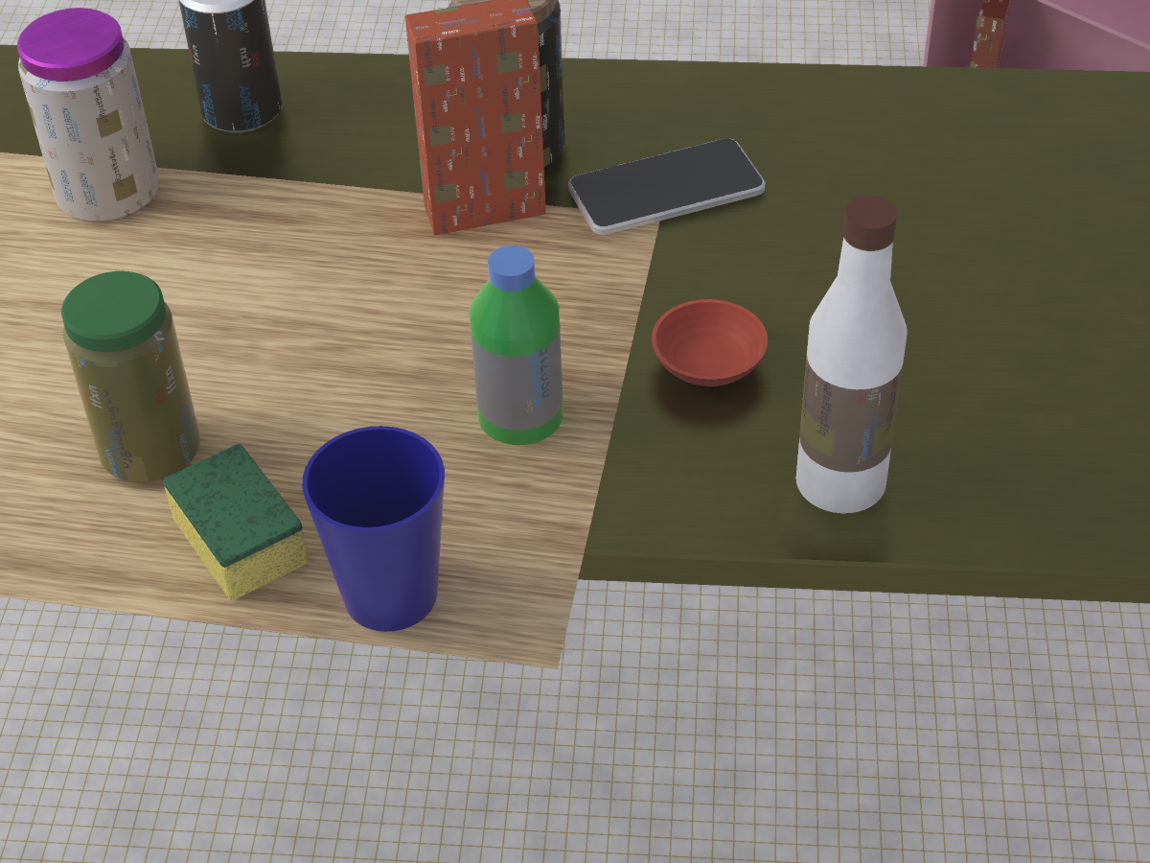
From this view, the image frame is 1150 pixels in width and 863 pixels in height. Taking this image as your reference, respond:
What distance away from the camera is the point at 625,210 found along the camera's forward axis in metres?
1.47

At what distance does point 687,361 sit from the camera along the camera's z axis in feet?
4.48

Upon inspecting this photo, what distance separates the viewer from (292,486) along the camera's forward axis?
51.00 inches

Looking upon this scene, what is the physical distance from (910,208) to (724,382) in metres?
0.26

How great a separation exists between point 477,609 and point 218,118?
54.6 cm

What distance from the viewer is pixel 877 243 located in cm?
112.0

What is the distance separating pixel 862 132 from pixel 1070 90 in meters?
0.18

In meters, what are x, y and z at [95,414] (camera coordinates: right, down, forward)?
(-0.313, -0.011, 1.256)

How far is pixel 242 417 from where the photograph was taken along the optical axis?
4.401 feet

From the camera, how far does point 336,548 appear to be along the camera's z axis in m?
1.15

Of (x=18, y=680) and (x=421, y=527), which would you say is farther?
(x=18, y=680)

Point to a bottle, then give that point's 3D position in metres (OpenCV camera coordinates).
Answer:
(853, 369), at (0.170, -0.038, 1.173)

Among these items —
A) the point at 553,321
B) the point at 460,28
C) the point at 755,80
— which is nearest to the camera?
the point at 553,321

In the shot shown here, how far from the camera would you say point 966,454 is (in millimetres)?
1302

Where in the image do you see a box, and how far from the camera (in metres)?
[477, 113], 1.401 metres

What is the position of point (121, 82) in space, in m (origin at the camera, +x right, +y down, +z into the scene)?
(-0.334, -0.256, 1.417)

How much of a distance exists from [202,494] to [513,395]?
0.21 metres

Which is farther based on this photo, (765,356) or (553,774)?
(553,774)

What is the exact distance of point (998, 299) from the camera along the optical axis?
1408mm
